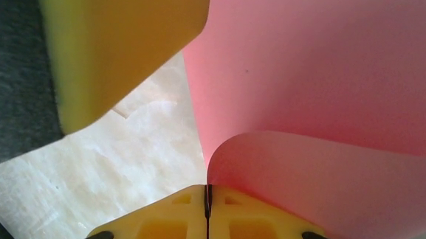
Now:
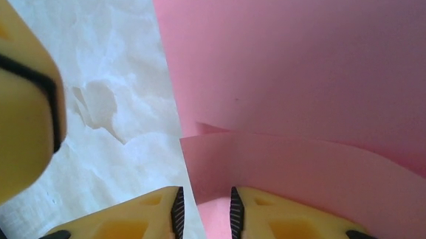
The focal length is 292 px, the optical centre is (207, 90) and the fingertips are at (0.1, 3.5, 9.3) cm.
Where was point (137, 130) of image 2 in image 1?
[139, 102]
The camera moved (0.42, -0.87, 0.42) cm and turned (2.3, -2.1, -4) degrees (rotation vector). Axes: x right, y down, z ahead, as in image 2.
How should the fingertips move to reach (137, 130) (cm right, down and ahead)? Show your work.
In image 1: (139, 102)
Lens distortion: small
Without the rotation = (139, 102) rotated by (-2.3, 2.1, 4) degrees = (149, 109)
Parallax in y = 109 − 130 = -21 px
Pixels from centre = 109 − 90 = 19 px
Depth = (focal length × move down − pixels from centre × move ahead) ÷ parallax = (292 × (-0.87) − 19 × 0.42) ÷ (-21) = (-254.04 − 7.98) ÷ (-21) = -262.02 ÷ (-21) = 12.5 cm
Right of the camera = (x − centre x) × depth ÷ focal length = (137 − 207) × 12.5 ÷ 292 = -3.0 cm
Down from the camera = (y − centre y) × depth ÷ focal length = (130 − 90) × 12.5 ÷ 292 = 1.7 cm
From the fingertips = (right, down, depth) − fingertips = (-3.0, 1.7, 12.5) − (0.1, 3.5, 9.3) = (-3.1, -1.8, 3.2) cm
Is that point where the fingertips would close? no
